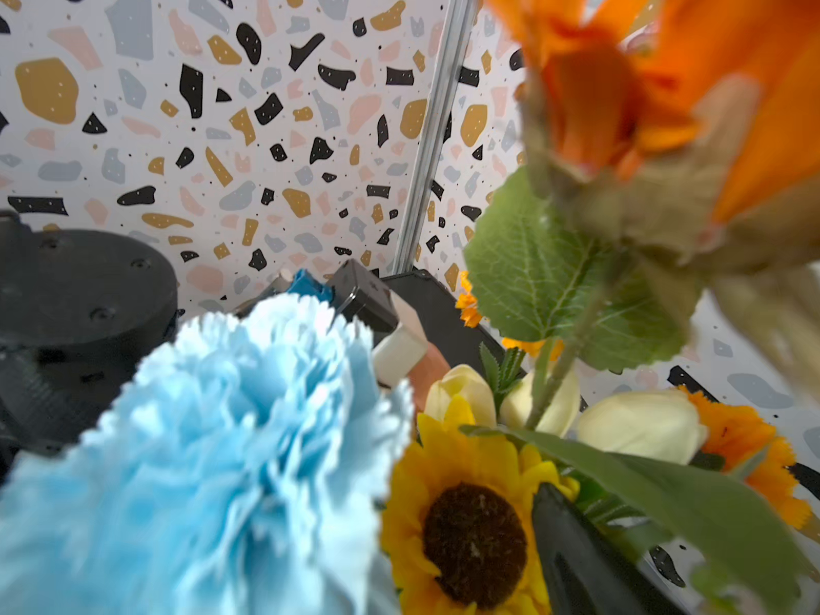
Q: Left or right: which way must the jaws travel to line up with the light blue carnation?
A: Left.
Q: From the wrist camera view, is the orange bloom at (742, 434) on the gripper's left side?
A: No.
Q: How far in the gripper's pointing direction does the orange bloom at (742, 434) lie beyond the fingertips?
A: 7.3 cm.
